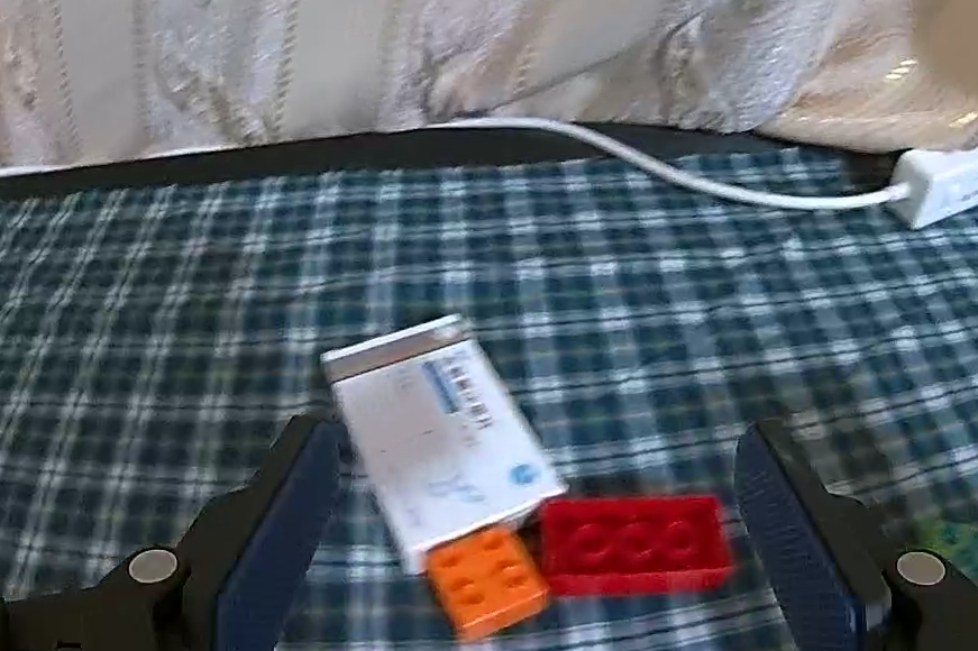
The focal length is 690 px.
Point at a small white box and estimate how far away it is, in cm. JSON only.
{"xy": [451, 457], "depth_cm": 25.0}
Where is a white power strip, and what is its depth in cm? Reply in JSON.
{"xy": [944, 184], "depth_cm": 38.7}
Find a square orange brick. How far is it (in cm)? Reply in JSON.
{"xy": [489, 584], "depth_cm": 21.1}
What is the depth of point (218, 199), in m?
0.403
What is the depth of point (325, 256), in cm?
36.4
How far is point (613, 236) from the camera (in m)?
0.387
